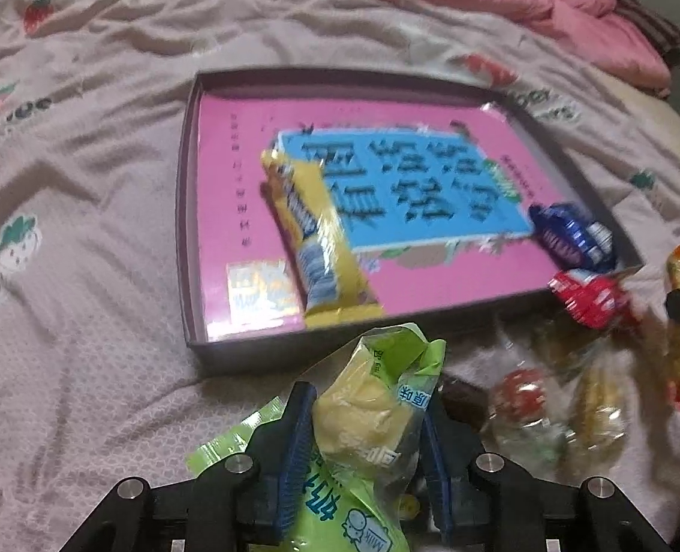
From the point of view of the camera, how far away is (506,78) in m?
0.356

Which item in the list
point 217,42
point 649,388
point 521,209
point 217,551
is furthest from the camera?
point 217,42

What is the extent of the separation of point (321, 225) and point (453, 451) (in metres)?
0.118

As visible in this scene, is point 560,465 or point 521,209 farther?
point 521,209

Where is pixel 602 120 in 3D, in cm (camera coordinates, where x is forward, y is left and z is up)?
(39.0, -36.2, 22.8)

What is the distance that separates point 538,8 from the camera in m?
0.683

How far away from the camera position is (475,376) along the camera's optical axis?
173 millimetres

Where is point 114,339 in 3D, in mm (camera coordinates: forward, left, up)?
(144, 103, -27)

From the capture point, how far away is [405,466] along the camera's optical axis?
0.318ft

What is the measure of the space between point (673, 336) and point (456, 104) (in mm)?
280

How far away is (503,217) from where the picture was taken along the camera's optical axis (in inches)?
9.57

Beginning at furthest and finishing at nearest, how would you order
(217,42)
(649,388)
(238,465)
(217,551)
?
(217,42), (649,388), (238,465), (217,551)

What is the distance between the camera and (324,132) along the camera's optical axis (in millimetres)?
262

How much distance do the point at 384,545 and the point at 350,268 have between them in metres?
0.113

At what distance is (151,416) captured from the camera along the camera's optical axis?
0.131 meters

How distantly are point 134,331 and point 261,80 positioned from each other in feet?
0.711

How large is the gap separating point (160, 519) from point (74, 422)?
9.6 cm

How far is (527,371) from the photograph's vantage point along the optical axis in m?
0.146

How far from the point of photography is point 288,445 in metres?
0.083

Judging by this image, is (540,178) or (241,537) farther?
(540,178)

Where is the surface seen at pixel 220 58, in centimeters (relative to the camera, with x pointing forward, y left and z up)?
(30.6, 12.0, 21.4)

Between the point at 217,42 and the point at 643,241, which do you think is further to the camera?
the point at 217,42

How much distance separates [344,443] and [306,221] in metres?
0.109
